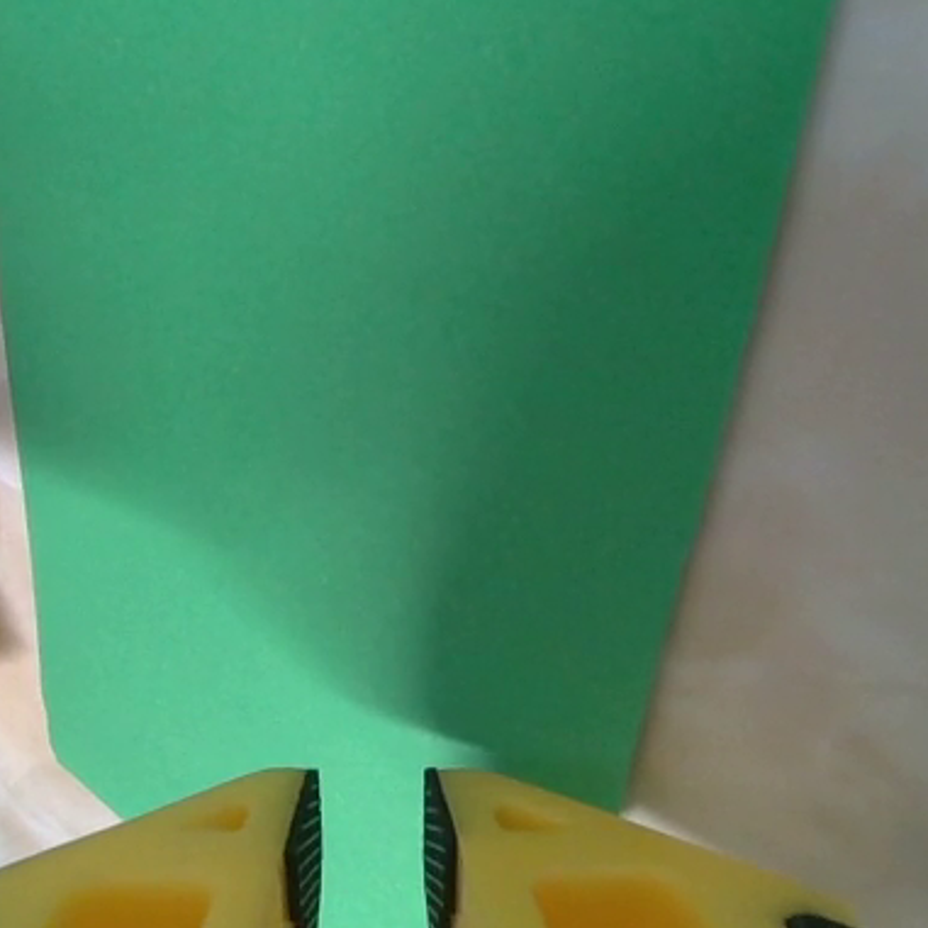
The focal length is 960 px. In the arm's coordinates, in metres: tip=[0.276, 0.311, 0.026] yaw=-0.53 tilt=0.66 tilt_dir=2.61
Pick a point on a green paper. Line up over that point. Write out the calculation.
Green paper: at (386, 159)
Where the gripper would land: (463, 722)
Offset right in the image ≈ -0.010 m
Offset up in the image ≈ 0.059 m
Image right, in the arm's axes = (cos(yaw), sin(yaw)) = (cos(-0.53), sin(-0.53)) = (0.863, -0.506)
Image up, in the arm's axes = (-sin(yaw), cos(yaw)) = (0.506, 0.863)
Move = offset right * image right + offset up * image up = -0.010 * (0.863, -0.506) + 0.059 * (0.506, 0.863) = (0.021, 0.056) m
Target = tip + move = (0.276, 0.311) + (0.021, 0.056) = (0.297, 0.367) m
Distance to move = sqrt(0.021^2 + 0.056^2) = 0.060 m
Lined up to begin with (within 0.02 m)? 0.060 >= 0.02, so no
